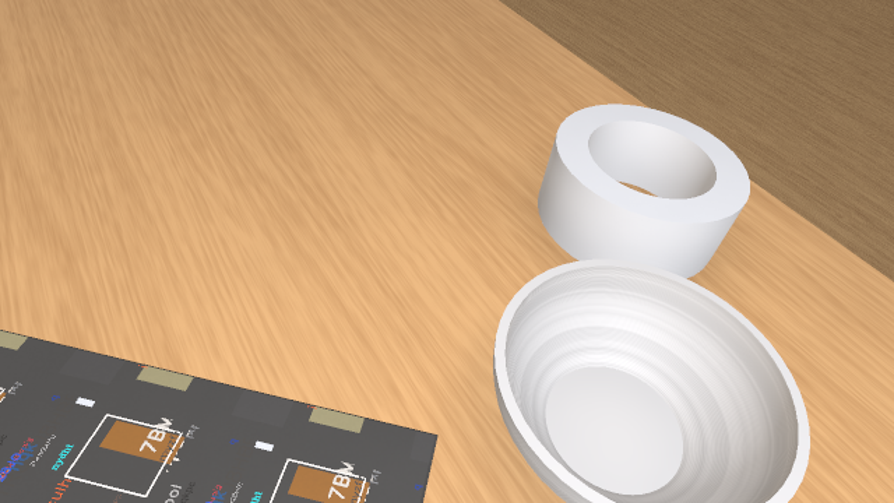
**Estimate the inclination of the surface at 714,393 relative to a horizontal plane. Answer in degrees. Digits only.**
50

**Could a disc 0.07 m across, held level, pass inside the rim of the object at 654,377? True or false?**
true

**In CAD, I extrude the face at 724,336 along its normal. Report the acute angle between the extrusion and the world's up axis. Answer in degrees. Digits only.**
74

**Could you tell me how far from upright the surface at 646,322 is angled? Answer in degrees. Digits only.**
34

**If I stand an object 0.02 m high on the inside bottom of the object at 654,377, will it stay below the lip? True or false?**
true

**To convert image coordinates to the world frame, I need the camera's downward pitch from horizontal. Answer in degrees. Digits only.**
45

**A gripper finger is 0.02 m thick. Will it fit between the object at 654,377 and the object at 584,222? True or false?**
true

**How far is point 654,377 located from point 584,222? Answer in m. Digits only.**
0.09

